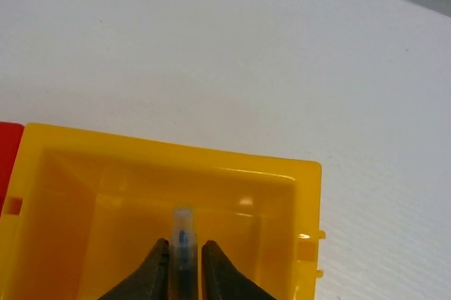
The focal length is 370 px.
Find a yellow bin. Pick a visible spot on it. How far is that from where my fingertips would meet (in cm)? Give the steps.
Where the fingertips would meet: at (186, 249), depth ~ 14.9 cm
Yellow bin: at (93, 197), depth ~ 20.7 cm
Ahead = object depth - fingertip depth = 20.7 - 14.9 = 5.8 cm
Right of the fingertips ~ -5.2 cm
Down from the fingertips ~ -2.0 cm
Straight-line distance = sqrt(ahead**2 + right**2 + down**2) = sqrt(5.8**2 + (-5.2)**2 + (-2.0)**2) = 8.0 cm
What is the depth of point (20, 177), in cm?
14.1
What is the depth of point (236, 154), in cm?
14.5
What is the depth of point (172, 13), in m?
0.245
